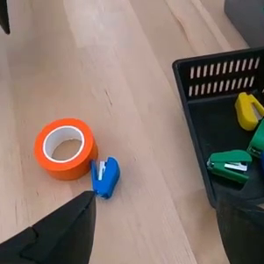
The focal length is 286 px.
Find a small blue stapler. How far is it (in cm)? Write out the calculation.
Location: (104, 178)
Opposite edges: (104, 160), (107, 198)
Size in pixels = √((107 - 104)² + (198 - 160)²) = 38 px
True size ≈ 3.8 cm
Depth = focal length · true size / size in pixels = 286 · 3.8 / 38 = 28.6 cm
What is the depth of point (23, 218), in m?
0.277
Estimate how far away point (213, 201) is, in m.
0.216
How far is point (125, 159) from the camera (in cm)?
29.7
